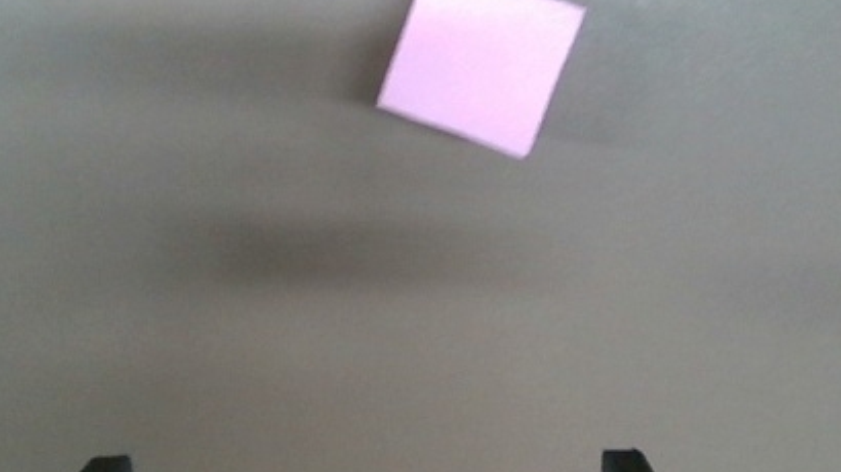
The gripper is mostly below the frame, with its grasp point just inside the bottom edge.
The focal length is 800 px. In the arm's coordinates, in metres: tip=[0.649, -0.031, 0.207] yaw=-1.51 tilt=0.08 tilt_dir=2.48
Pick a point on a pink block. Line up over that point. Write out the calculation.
Pink block: at (485, 46)
Going straight down, the gripper lands at: (420, 223)
Gap right in the picture ≈ 0.028 m
Gap up in the picture ≈ 0.081 m
Picture right, in the arm's axes = (cos(yaw), sin(yaw)) = (cos(-1.51), sin(-1.51)) = (0.061, -0.998)
Picture up, in the arm's axes = (-sin(yaw), cos(yaw)) = (0.998, 0.061)
Move = gap right × picture right + gap up × picture up = 0.028 × (0.061, -0.998) + 0.081 × (0.998, 0.061) = (0.083, -0.023) m
Target = tip + move = (0.649, -0.031) + (0.083, -0.023) = (0.732, -0.054) m
Length of the move = √(0.083² + (-0.023)²) = 0.086 m
Lined up already (within 0.02 m)? 0.086 ≥ 0.02, so no
